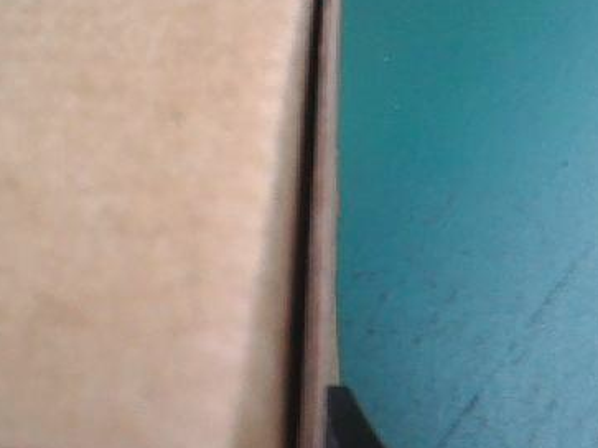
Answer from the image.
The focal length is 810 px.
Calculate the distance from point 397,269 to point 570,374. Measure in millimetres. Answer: 65 mm
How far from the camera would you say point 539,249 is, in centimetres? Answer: 27.7 cm
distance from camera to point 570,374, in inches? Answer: 10.1 in
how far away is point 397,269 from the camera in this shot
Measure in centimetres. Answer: 28.3 cm
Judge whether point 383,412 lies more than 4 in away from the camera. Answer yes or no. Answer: yes
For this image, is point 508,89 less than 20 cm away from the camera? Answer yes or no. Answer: no
